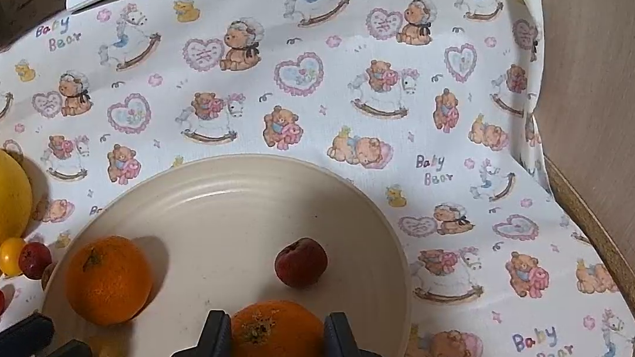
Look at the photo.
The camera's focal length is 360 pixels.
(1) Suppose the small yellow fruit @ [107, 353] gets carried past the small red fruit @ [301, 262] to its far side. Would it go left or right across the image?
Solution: right
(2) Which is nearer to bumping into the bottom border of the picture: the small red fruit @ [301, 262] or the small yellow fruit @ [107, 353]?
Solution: the small yellow fruit
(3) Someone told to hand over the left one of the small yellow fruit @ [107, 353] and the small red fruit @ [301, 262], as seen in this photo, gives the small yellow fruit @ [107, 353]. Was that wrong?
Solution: no
